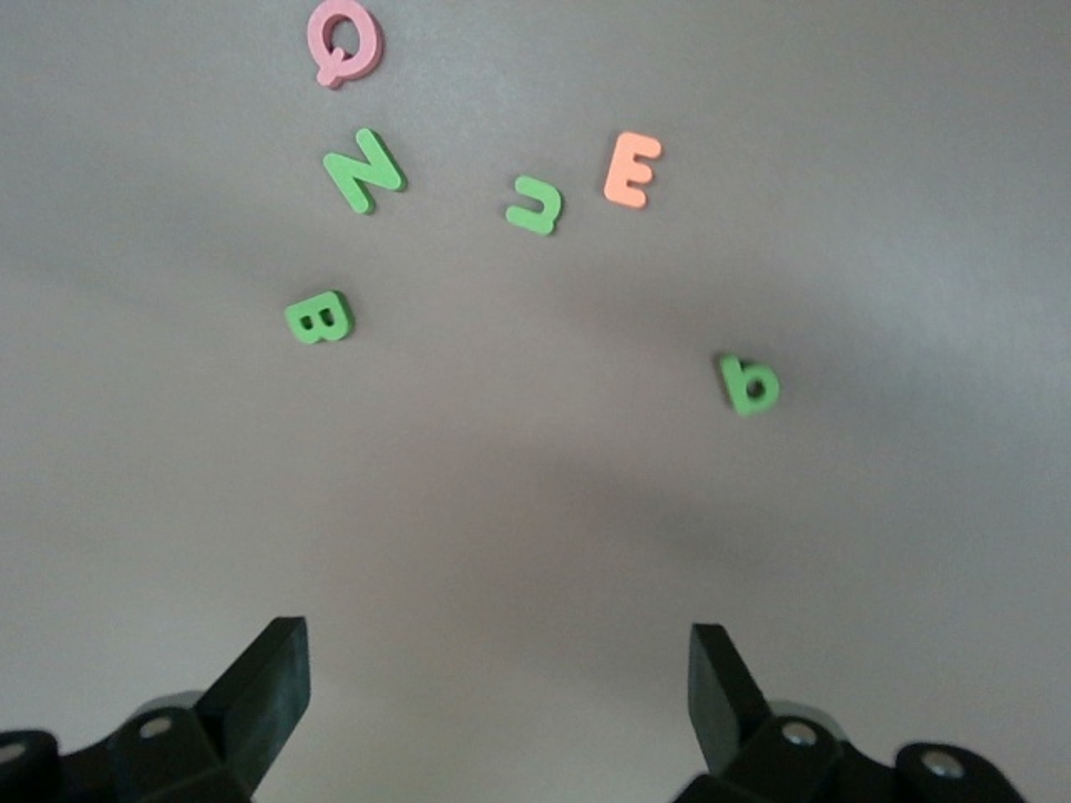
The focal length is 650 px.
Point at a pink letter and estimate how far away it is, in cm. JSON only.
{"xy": [340, 67], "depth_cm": 30.7}
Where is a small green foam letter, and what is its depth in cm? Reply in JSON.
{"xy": [318, 318], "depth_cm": 35.0}
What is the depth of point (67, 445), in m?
0.396
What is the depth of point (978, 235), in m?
0.317
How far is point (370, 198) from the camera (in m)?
0.333
